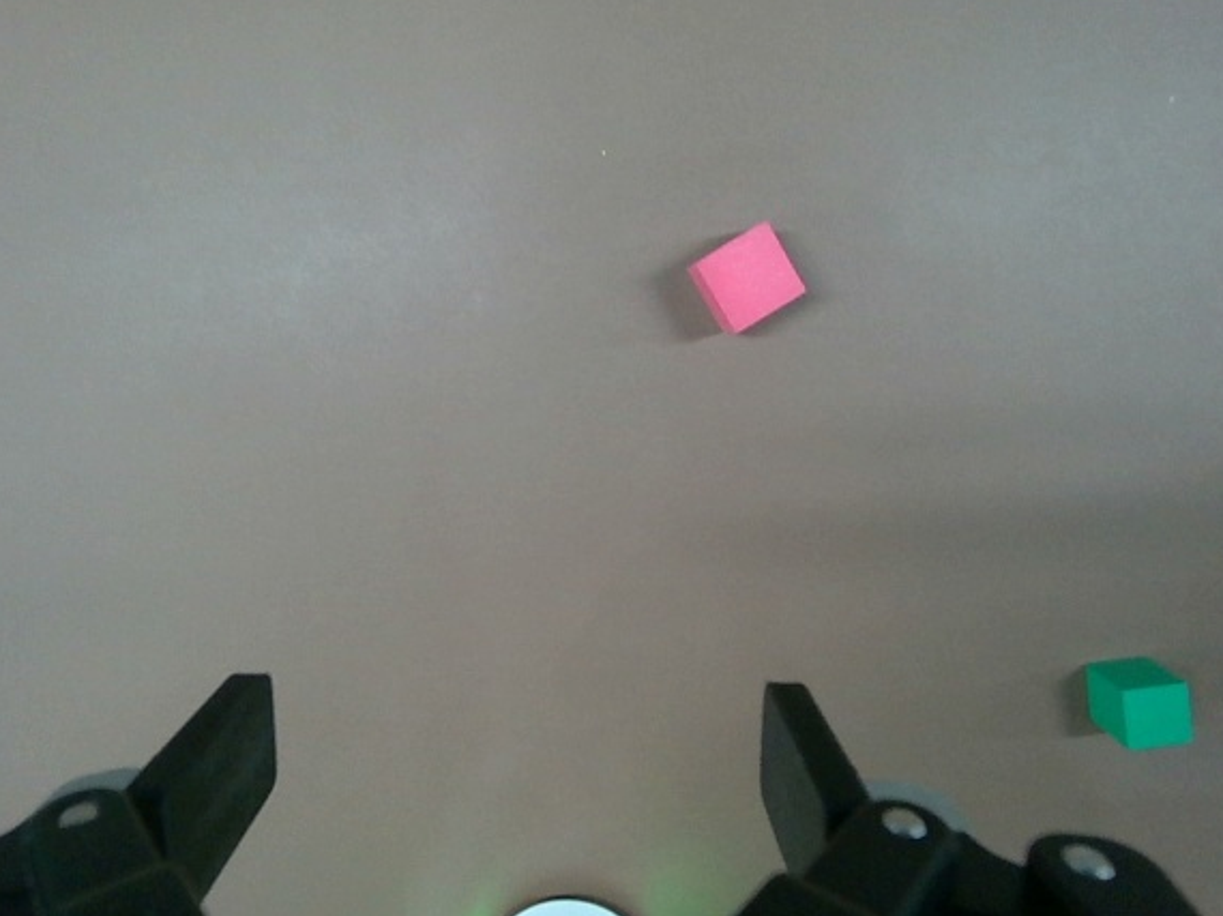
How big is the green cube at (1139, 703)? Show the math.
Actual span ≈ 6.7 cm
Endpoints: (1134, 659), (1145, 746)
Span in the image = √((1145 - 1134)² + (746 - 659)²) = 88 px
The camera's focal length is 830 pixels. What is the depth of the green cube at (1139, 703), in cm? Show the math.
Distance from the camera = focal length × actual span / span in the image = 830 × 6.7 / 88 = 63.2 cm
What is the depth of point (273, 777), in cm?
15.9
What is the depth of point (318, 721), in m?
0.72
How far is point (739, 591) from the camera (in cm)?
68.8
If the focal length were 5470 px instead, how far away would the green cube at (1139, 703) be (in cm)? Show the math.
Distance from the camera = focal length × actual span / span in the image = 5470 × 6.7 / 88 = 416.5 cm
